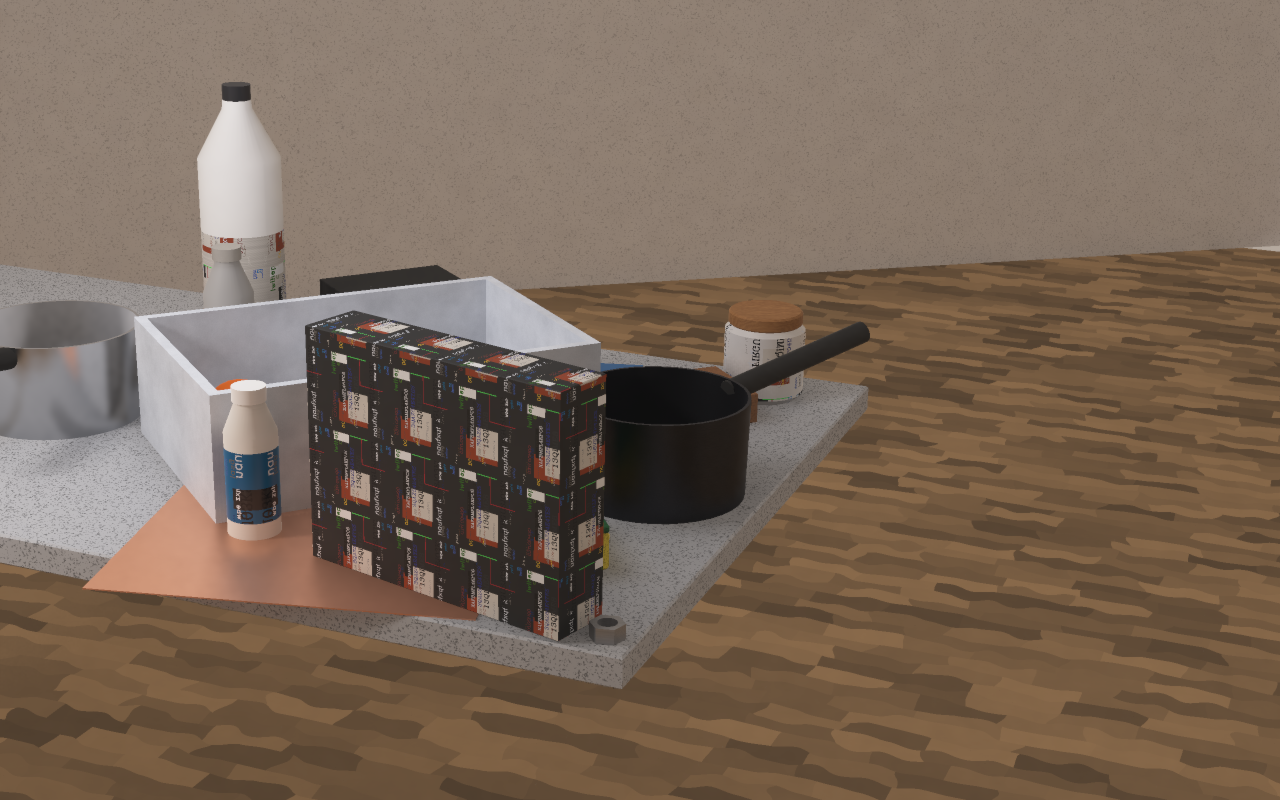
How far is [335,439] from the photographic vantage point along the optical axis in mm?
1614

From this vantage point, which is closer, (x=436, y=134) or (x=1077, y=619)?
(x=1077, y=619)

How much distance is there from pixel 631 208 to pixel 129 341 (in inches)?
132.78

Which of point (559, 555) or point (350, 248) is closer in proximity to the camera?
point (559, 555)

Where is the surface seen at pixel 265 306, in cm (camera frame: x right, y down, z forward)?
(-37.6, -9.4, 195.8)

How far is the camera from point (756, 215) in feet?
17.604

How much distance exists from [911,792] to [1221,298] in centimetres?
290.4

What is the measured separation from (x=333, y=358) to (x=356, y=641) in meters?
1.696

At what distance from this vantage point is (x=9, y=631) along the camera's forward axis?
3.223 m

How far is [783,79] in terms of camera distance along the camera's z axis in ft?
17.260

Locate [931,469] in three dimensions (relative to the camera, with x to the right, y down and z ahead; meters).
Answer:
(0.601, 0.143, 4.028)

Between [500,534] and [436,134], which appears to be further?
[436,134]

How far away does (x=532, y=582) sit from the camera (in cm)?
152.2

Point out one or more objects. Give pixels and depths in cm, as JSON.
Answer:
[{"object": "box", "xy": [458, 470], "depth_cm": 153.9}, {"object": "nut", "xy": [607, 630], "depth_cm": 151.7}]

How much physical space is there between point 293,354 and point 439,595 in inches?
19.20

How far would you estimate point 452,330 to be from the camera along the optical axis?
2065mm

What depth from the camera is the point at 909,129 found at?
5.413m

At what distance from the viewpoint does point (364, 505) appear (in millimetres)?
1614
